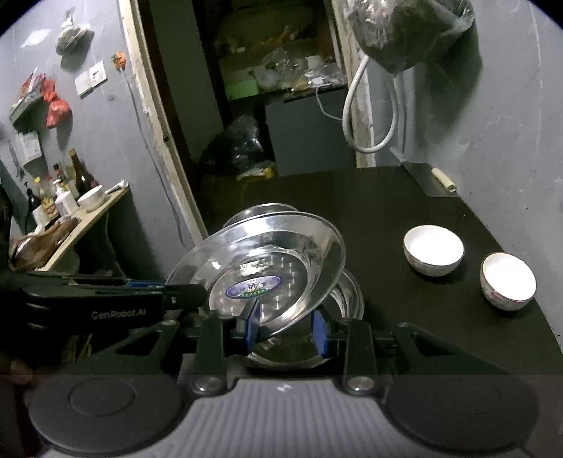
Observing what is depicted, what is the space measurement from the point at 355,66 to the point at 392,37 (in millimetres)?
424

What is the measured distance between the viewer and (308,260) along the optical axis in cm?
20.1

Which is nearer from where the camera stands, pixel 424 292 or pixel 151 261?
pixel 424 292

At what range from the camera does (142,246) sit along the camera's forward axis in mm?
1151

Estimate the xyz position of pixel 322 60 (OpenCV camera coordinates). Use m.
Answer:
(0.293, -1.424, 1.650)

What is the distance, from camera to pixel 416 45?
1.021 feet

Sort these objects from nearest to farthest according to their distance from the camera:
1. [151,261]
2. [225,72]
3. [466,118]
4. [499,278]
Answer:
1. [499,278]
2. [466,118]
3. [151,261]
4. [225,72]

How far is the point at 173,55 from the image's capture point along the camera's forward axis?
1.344 meters

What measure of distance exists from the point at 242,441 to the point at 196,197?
116.9 centimetres

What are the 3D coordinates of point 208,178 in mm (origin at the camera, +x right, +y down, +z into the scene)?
(-569, -490, 1844)

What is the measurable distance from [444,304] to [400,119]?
0.661 meters

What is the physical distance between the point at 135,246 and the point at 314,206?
1.028 meters

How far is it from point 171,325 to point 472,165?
52.4cm

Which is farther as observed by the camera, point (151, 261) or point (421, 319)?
point (151, 261)

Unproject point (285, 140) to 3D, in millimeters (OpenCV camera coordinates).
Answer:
(2, -512, 1218)

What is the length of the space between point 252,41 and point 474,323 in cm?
219.4

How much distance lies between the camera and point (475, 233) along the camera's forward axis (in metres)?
0.358

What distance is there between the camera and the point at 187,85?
1.553 meters

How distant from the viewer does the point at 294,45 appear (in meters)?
1.597

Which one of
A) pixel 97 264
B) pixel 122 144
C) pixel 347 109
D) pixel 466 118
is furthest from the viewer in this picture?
pixel 97 264

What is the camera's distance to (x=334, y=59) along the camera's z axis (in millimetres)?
1571

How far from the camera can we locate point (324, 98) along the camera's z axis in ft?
3.548

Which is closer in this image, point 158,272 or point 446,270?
point 446,270
